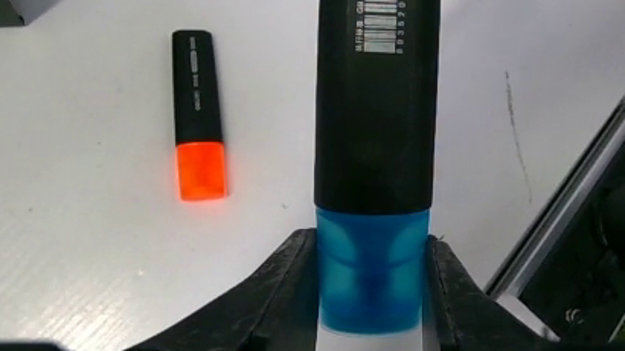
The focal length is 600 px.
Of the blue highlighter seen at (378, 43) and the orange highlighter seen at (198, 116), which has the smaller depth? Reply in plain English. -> Depth-wise, of the blue highlighter seen at (378, 43) and the orange highlighter seen at (198, 116), the nearer is the blue highlighter.
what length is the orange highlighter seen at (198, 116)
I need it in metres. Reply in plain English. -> The longest side of the orange highlighter seen at (198, 116) is approximately 0.104 m.
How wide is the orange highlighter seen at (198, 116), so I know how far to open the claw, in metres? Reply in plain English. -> The estimated width of the orange highlighter seen at (198, 116) is 0.026 m.
